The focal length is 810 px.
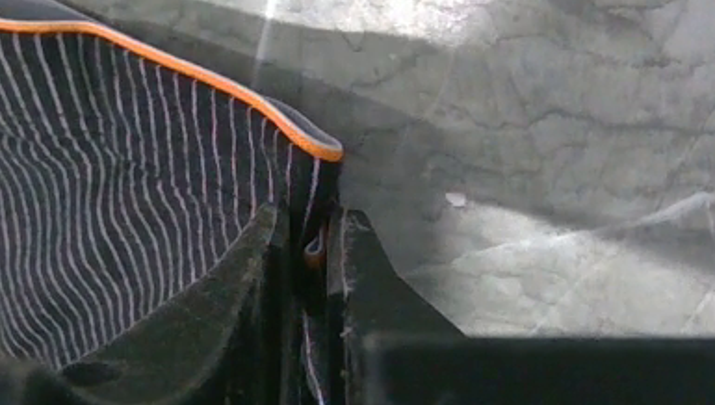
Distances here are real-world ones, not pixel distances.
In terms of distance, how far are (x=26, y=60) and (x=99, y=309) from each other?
0.077 meters

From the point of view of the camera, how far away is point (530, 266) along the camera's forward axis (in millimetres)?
155

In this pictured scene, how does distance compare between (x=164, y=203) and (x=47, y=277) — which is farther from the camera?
(x=47, y=277)

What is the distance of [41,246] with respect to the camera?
0.721ft

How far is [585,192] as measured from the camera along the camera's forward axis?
139 millimetres

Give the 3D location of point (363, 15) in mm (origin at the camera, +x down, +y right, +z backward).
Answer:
(-34, 1, -143)

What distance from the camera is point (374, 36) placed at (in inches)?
5.69

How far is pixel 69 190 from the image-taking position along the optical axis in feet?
0.665

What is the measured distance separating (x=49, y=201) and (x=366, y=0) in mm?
112

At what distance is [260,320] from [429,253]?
8.0cm

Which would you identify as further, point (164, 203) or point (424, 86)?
point (164, 203)

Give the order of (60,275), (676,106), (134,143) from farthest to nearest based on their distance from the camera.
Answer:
(60,275) → (134,143) → (676,106)

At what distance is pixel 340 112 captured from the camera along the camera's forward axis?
0.523ft

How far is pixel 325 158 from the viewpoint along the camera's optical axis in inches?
5.83

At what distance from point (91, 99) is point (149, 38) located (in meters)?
0.019

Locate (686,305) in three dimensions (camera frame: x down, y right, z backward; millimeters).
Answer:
(17, 56, -141)

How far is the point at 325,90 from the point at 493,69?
37mm

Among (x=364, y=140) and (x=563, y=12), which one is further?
(x=364, y=140)

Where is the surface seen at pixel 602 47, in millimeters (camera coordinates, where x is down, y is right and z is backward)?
(-24, 38, -122)

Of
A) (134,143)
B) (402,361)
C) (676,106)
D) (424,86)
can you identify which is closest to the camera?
(402,361)

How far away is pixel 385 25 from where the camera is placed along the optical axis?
14.2cm

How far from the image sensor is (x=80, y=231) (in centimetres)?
20.9

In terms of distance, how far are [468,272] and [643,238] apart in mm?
38
